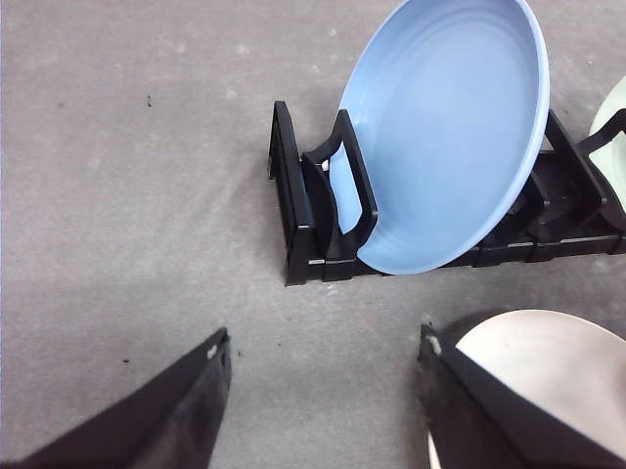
am i right that the surface at x=140, y=126 is further from camera than the surface at x=590, y=205 yes
whats closer to the camera the surface at x=366, y=20 or the surface at x=95, y=396 the surface at x=95, y=396
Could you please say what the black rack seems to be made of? The black rack seems to be made of plastic.
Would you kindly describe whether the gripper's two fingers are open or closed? Open, with a gap between them
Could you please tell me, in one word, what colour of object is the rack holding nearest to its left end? Blue
Who's farther from the camera here, the surface at x=159, y=38 or the surface at x=106, y=313? the surface at x=159, y=38
